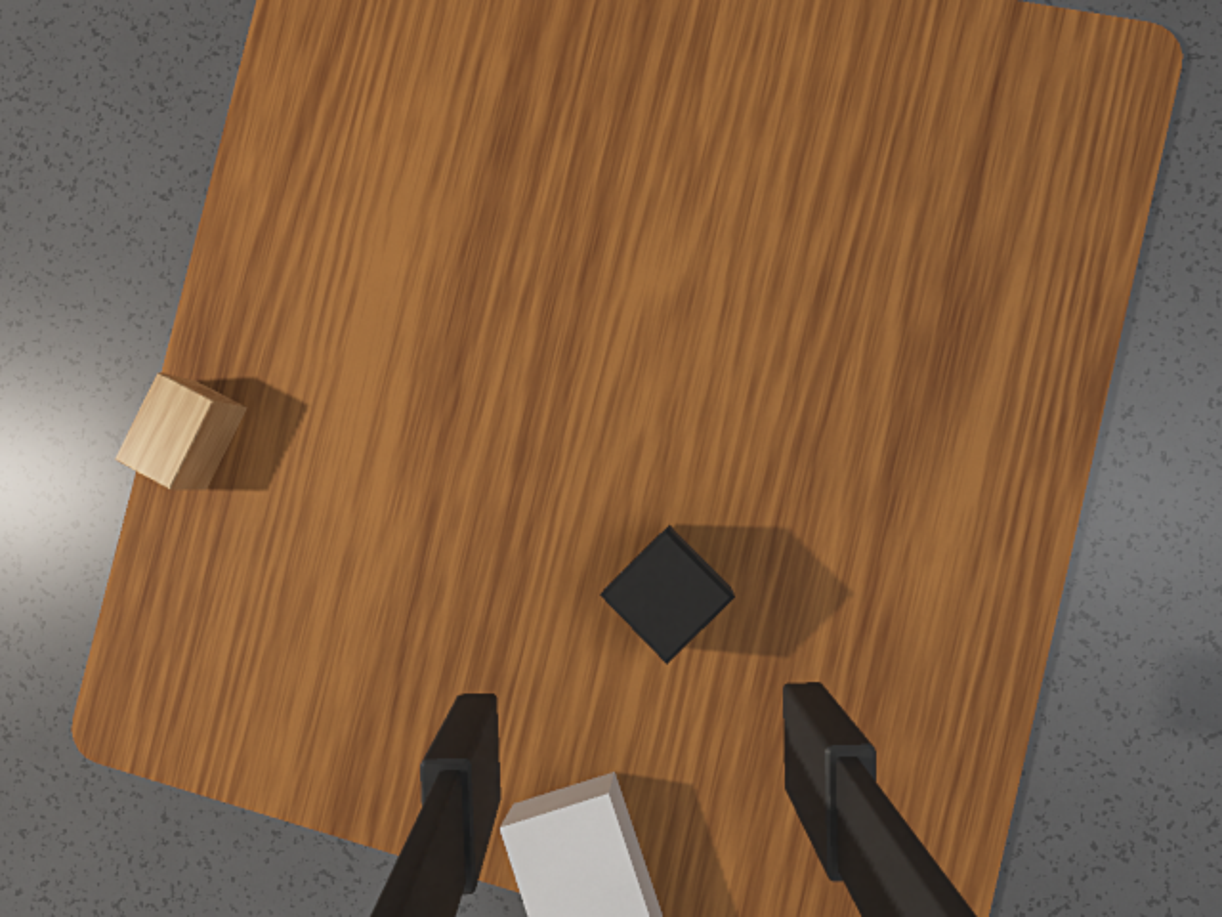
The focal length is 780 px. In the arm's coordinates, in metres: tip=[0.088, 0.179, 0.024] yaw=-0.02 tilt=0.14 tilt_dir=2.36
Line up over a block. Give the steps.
Block: at (667, 595)
Going straight down, the gripper lands at: (659, 651)
Error right in the image ≈ 0.003 m
Error up in the image ≈ 0.016 m
Image right, in the arm's axes = (cos(yaw), sin(yaw)) = (cos(-0.02), sin(-0.02)) = (1.000, -0.020)
Image up, in the arm's axes = (-sin(yaw), cos(yaw)) = (0.020, 1.000)
Move = error right * image right + error up * image up = 0.003 * (1.000, -0.020) + 0.016 * (0.020, 1.000) = (0.003, 0.016) m
Target = tip + move = (0.088, 0.179) + (0.003, 0.016) = (0.091, 0.195) m
Length of the move = sqrt(0.003^2 + 0.016^2) = 0.016 m
Lined up to begin with (within 0.02 m)? 0.016 < 0.02, so yes
